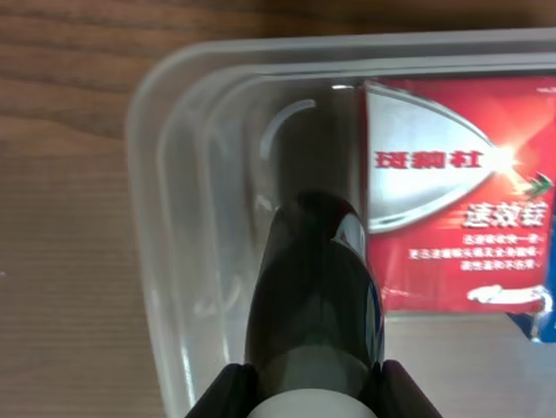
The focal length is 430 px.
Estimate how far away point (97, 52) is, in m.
0.170
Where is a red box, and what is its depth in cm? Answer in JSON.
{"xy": [464, 139], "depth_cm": 14.1}
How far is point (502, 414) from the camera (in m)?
0.230
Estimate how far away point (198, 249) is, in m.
0.197
